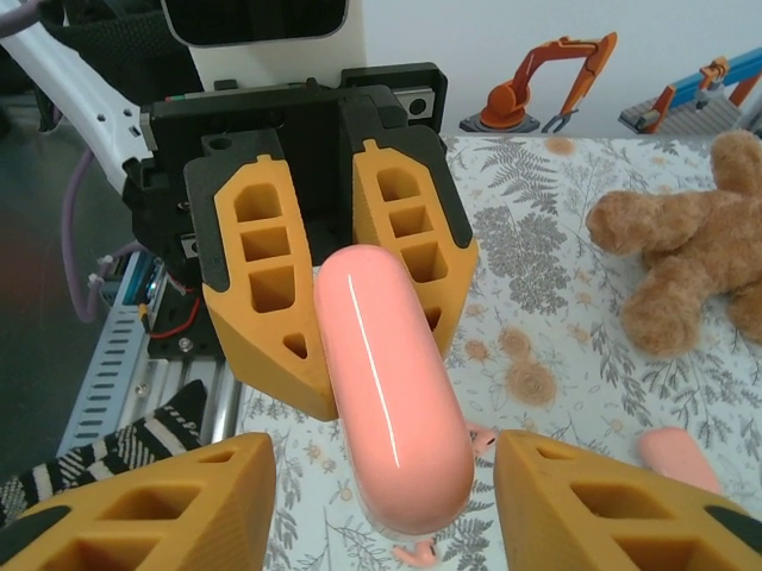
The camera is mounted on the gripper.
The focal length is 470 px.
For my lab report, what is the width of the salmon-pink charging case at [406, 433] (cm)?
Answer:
2.1
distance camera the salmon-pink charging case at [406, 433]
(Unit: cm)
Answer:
7.9
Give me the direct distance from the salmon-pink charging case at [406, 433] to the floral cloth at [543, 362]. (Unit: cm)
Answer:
39.1
